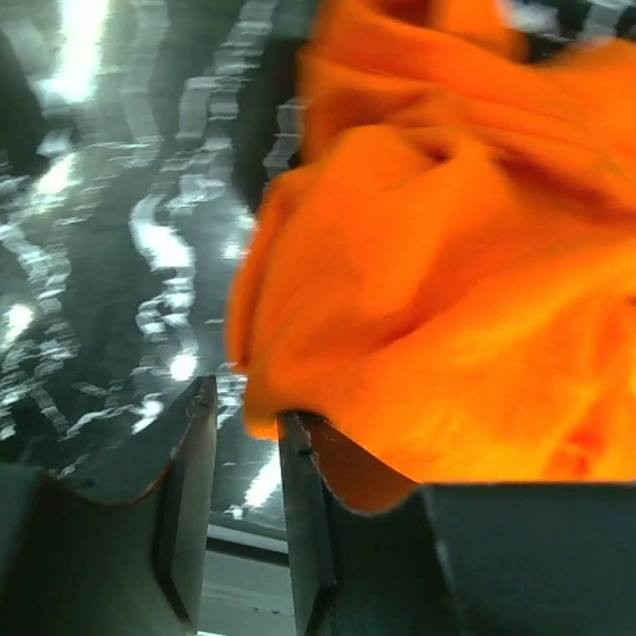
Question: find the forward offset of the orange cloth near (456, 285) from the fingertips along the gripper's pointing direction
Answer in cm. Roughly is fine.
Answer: It's 2 centimeters.

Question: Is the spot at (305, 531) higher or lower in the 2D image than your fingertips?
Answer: The spot at (305, 531) is lower in the 2D image.

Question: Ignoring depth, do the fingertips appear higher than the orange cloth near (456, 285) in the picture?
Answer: No.

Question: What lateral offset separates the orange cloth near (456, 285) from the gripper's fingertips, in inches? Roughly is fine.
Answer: Approximately 2 inches right.

